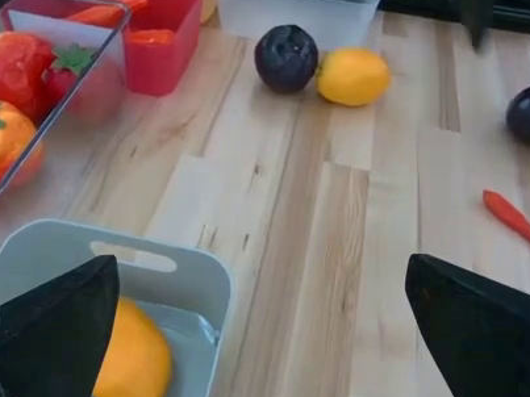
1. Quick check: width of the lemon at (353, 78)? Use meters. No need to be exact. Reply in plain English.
That'd be about 0.07m.
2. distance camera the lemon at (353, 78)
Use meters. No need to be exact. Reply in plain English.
I'd say 0.42m.
